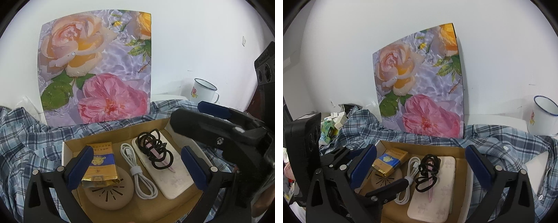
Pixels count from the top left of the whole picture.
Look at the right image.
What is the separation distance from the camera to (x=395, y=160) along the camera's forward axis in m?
0.216

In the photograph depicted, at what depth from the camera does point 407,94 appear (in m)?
0.297

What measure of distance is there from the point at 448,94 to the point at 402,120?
0.563ft

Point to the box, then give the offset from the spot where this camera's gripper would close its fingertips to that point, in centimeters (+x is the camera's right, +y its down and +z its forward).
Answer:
(420, 146), offset (0.0, 3.5, 10.2)

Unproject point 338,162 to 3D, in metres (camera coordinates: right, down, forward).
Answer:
(-0.127, 0.075, 0.115)

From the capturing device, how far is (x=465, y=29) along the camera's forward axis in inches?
7.95

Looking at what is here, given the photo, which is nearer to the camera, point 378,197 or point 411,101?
point 378,197

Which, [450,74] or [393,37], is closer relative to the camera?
[450,74]

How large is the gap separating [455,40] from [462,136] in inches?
9.26

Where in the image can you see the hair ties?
(429, 164)

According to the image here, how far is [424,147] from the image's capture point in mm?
230

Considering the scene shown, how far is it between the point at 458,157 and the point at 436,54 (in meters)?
0.244

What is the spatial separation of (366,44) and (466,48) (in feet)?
1.259

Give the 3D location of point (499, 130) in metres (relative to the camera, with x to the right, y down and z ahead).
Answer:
(0.189, 0.039, 0.200)

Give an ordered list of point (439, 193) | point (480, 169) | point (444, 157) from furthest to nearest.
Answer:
point (444, 157)
point (439, 193)
point (480, 169)

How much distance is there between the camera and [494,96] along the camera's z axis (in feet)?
0.900

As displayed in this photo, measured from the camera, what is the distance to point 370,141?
1.025ft

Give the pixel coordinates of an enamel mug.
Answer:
(542,117)

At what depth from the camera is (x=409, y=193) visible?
0.168 m

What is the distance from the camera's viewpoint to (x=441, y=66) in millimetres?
226

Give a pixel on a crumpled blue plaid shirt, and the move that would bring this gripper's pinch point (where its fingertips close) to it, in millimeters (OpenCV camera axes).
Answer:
[506,146], offset (173, 27, 24)
